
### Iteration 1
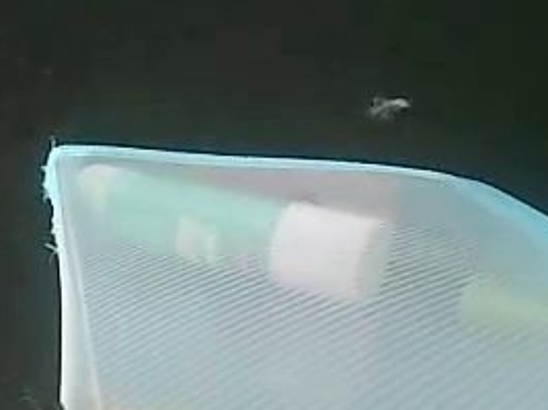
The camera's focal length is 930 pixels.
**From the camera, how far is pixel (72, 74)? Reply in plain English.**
Looks like 29.0 cm.


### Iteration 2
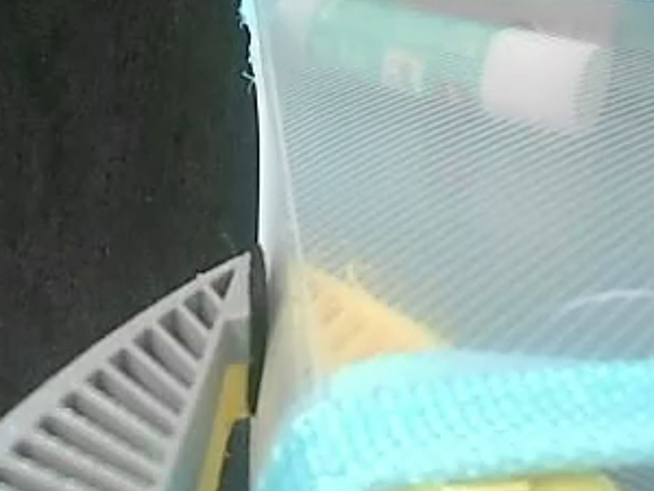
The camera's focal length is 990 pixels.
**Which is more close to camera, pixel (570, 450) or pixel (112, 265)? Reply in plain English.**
The closer one is pixel (570, 450).

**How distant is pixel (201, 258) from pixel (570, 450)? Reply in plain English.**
About 20.9 cm apart.


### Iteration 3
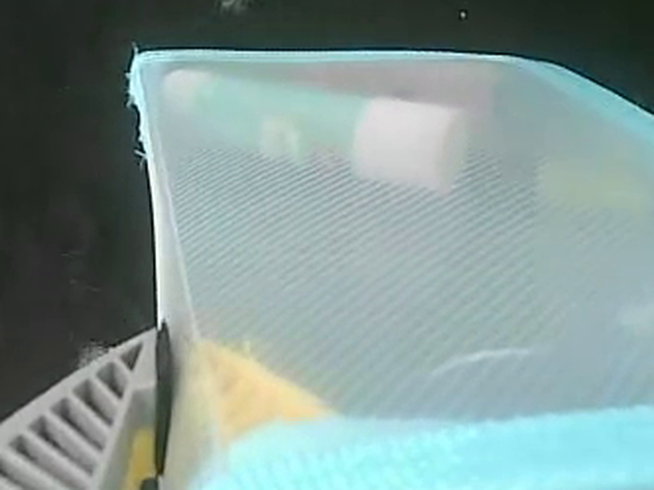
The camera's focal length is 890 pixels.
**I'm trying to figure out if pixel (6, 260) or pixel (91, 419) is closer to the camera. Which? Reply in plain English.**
Pixel (91, 419).

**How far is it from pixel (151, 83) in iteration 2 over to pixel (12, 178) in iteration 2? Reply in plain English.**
roughly 4.9 cm


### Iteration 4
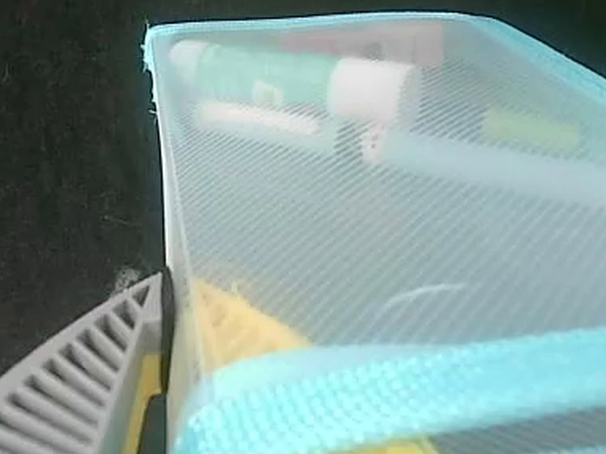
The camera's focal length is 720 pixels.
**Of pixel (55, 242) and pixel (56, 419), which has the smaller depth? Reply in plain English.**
The closer one is pixel (56, 419).

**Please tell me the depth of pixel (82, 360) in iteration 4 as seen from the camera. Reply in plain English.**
11.0 cm.

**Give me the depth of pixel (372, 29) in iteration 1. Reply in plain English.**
Pixel (372, 29) in iteration 1 sits about 30.4 cm away.

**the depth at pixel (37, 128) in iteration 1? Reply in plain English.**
Its depth is about 28.8 cm.

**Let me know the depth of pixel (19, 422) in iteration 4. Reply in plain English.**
About 9.5 cm from the camera.

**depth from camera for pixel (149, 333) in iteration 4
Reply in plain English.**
Depth: 12.1 cm.

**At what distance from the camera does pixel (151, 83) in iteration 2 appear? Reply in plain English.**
Roughly 28.9 cm from the viewpoint.

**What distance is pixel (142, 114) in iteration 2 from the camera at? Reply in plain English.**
29.0 cm or so.

